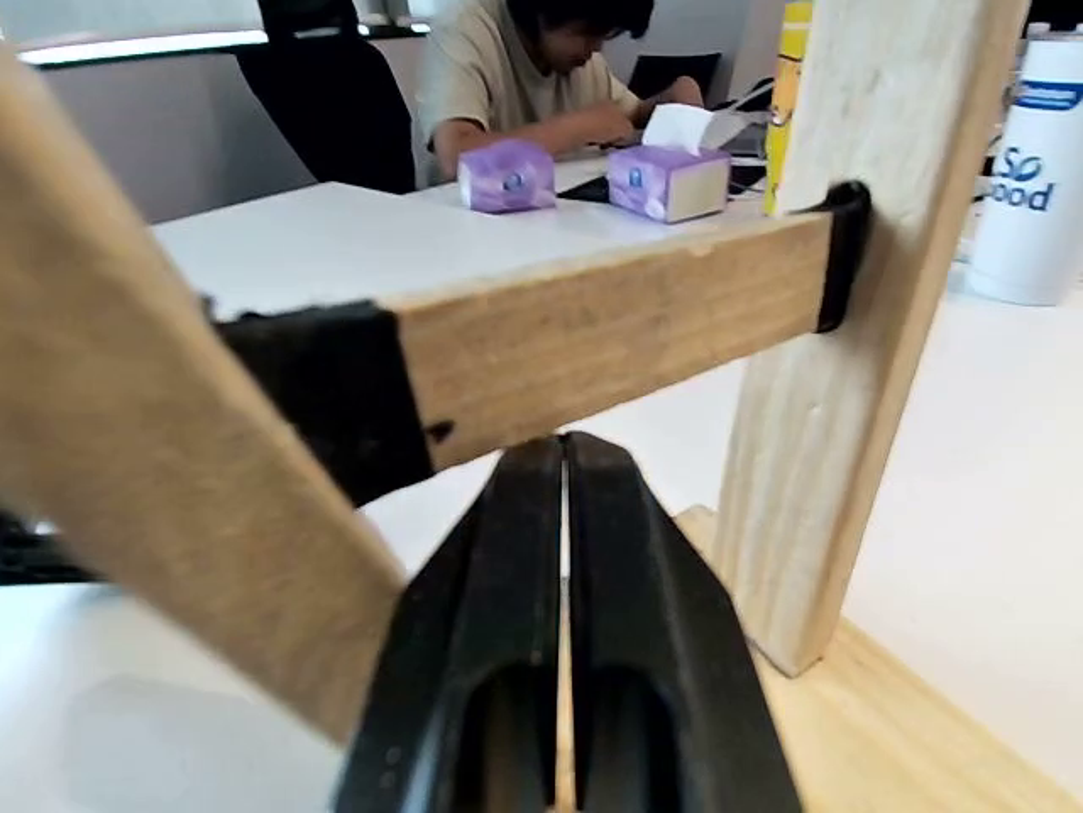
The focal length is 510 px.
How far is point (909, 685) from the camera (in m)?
0.161
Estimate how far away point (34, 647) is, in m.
0.193
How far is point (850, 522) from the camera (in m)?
0.137
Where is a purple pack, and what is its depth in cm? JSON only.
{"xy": [505, 176], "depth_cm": 66.9}
